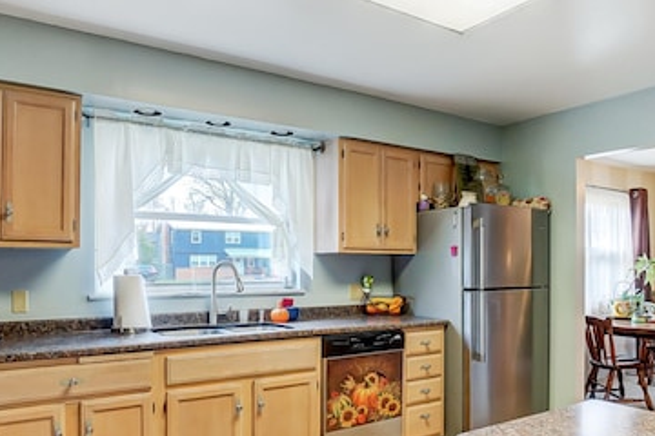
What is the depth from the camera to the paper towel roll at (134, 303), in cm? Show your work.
Opposite edges: (132, 274), (132, 332)
Physical size across the line of sight ≈ 32.3 cm
Apparent size = 332 − 274 = 58 px
Focal length ≈ 530 px
Distance from the camera = focal length × physical size ÷ apparent size = 530 × 32.3 ÷ 58 = 295.2 cm
